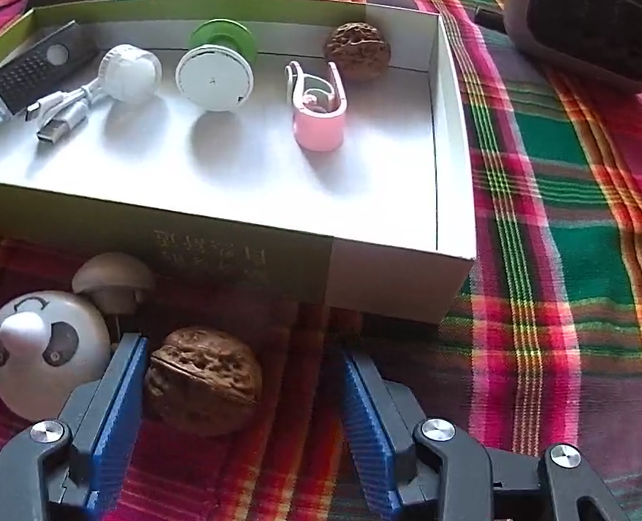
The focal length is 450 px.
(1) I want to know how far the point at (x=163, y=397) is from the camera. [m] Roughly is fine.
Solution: The depth is 0.10 m.
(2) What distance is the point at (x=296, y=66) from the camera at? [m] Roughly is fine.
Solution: It's 0.19 m away.
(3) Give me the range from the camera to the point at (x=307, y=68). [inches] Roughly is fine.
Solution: 8 in from the camera.
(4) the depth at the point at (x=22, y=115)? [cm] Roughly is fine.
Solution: Its depth is about 19 cm.
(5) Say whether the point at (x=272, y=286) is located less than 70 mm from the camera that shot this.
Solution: no
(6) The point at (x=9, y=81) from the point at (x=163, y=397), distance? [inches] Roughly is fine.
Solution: I'd say 7 in.
